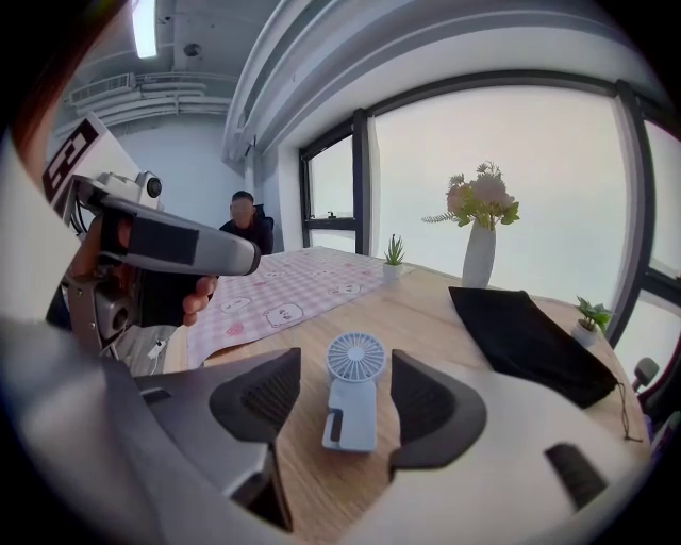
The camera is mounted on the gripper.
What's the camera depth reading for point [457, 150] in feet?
about 2.1 ft

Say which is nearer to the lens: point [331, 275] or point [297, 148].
point [331, 275]

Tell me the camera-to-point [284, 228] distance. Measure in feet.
about 5.7 ft

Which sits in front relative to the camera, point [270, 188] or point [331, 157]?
point [331, 157]

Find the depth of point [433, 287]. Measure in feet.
about 1.4 ft

